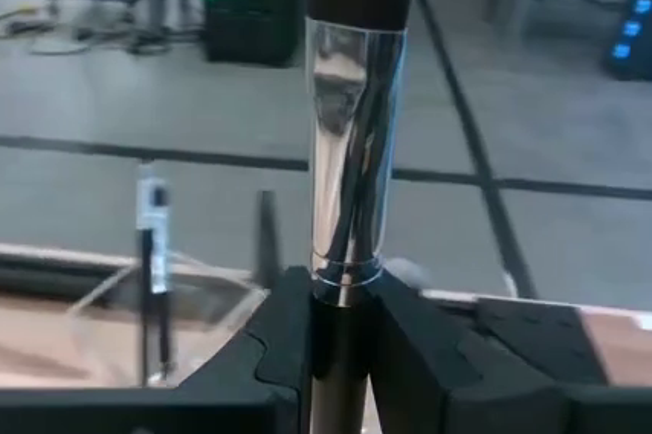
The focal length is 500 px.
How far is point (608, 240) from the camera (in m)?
1.640
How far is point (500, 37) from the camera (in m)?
3.084
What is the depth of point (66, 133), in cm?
203.7
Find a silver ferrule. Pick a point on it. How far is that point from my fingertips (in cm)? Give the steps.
Where the fingertips would meet: at (337, 284), depth ≈ 10.9 cm
Silver ferrule: at (355, 57), depth ≈ 7.1 cm
Forward = object depth - fingertip depth = 7.1 - 10.9 = -3.8 cm
Right of the fingertips ≈ -0.1 cm
Down from the fingertips ≈ -3.9 cm
Distance = √(forward² + right² + down²) = √((-3.8)² + (-0.1)² + (-3.9)²) = 5.4 cm
